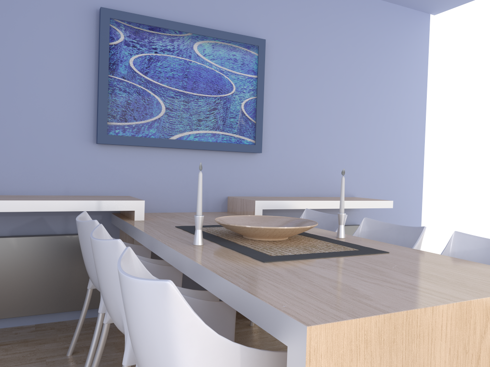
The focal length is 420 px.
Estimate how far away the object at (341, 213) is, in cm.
212.7
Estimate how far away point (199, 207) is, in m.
1.762
